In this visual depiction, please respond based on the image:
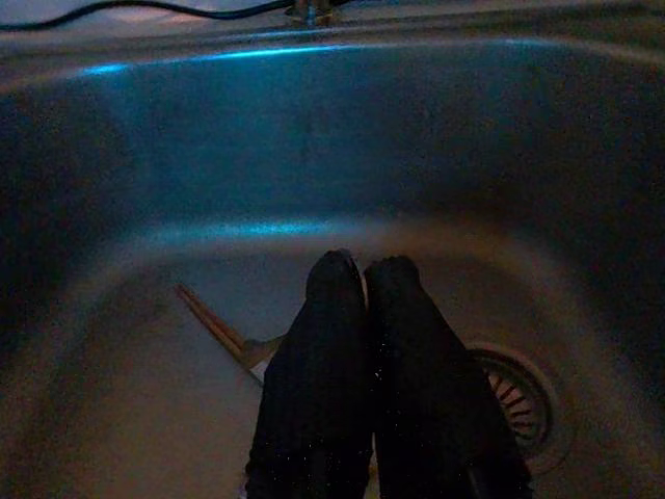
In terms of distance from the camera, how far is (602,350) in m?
0.275

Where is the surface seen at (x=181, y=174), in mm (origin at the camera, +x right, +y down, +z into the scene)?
(-114, -53, 321)

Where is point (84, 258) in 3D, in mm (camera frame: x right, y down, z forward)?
(-186, 11, 318)

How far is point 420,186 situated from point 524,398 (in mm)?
163

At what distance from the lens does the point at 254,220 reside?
1.140 ft

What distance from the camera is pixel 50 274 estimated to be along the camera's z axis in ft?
0.984

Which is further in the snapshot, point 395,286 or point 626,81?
point 626,81

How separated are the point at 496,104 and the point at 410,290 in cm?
24.1

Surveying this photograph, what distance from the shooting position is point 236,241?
1.166 ft

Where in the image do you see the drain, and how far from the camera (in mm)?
[514, 390], 278 mm

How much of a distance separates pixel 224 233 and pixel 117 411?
5.97 inches

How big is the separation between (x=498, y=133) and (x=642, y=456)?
0.211m

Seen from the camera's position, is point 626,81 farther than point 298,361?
Yes

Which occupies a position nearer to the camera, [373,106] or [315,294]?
[315,294]

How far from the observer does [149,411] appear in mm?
276

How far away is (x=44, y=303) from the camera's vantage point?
0.296 m

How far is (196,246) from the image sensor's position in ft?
1.167

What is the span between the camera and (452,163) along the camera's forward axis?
0.304m
